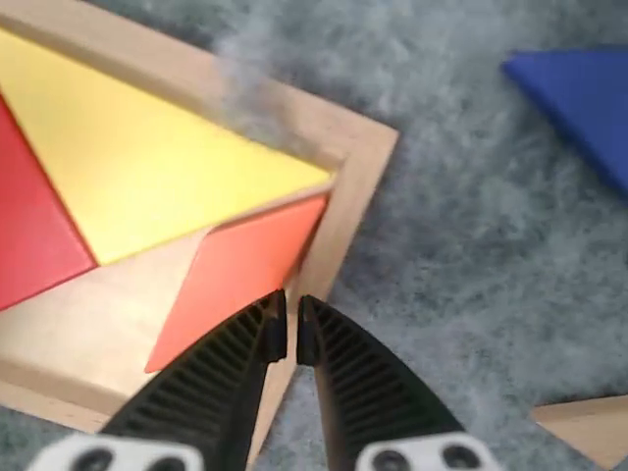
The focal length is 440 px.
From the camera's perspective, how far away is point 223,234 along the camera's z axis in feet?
0.385

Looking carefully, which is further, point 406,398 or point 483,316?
point 483,316

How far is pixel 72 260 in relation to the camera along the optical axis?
120 mm

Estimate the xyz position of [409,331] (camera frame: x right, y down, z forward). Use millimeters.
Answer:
(27, 30, 138)

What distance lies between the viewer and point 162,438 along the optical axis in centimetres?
7.6

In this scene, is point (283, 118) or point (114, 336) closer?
point (283, 118)

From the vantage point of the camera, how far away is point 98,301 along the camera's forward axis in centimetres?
13.3

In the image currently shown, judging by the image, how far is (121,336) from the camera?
136 millimetres

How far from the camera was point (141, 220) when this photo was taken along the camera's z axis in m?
0.117

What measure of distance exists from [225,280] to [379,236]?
4.5 centimetres

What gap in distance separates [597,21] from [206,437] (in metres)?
0.130

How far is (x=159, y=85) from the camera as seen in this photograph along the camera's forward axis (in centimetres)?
10.8

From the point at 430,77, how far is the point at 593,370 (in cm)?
10.5

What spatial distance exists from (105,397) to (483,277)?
0.123m

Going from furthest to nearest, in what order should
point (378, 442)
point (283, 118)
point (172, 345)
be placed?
point (172, 345) → point (283, 118) → point (378, 442)

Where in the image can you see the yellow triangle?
(148, 167)

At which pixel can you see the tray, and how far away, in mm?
(359, 185), 114 mm

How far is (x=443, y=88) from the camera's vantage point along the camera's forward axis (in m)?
0.116

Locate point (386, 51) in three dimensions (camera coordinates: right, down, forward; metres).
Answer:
(0.016, -0.047, 0.113)
